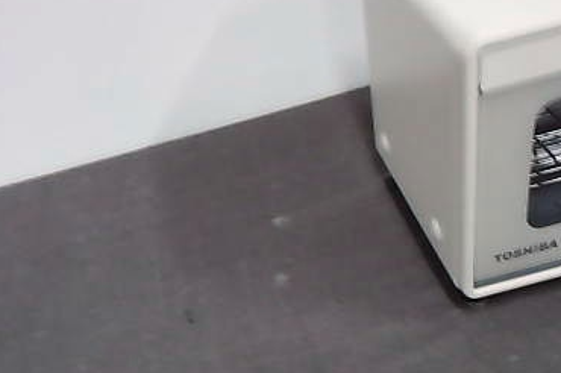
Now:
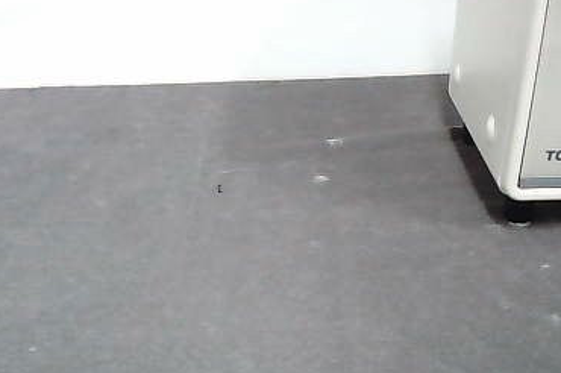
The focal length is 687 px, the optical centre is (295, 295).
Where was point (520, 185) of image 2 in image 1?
[476, 285]
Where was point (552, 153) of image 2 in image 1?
[499, 256]
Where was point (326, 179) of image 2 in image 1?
[287, 279]
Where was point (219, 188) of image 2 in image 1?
[188, 317]
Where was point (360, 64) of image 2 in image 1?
[274, 99]
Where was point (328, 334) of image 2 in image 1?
out of view
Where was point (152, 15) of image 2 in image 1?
[54, 106]
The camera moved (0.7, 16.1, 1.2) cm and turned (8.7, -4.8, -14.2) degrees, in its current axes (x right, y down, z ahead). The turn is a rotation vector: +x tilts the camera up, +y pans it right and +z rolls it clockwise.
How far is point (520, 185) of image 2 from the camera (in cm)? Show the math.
In image 1: (476, 285)
Lens distortion: small
Without the rotation = (476, 285) rotated by (-8.7, 4.8, 14.2) degrees = (525, 444)
Parallax in y = 444 - 185 = 259 px
Pixels from centre = 444 - 295 = 149 px
Depth = (focal length * move down - pixels from centre * move ahead) / parallax = (687 * 16.1 - 149 * 1.2) / 259 = (11060.7 - 178.8) / 259 = 10881.9 / 259 = 42.0 cm
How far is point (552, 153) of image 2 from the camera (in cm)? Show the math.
In image 1: (499, 256)
Lens distortion: small
Without the rotation = (499, 256) rotated by (-8.7, 4.8, 14.2) degrees = (555, 421)
Parallax in y = 421 - 153 = 268 px
Pixels from centre = 421 - 295 = 126 px
Depth = (focal length * move down - pixels from centre * move ahead) / parallax = (687 * 16.1 - 126 * 1.2) / 268 = (11060.7 - 151.2) / 268 = 10909.5 / 268 = 40.7 cm
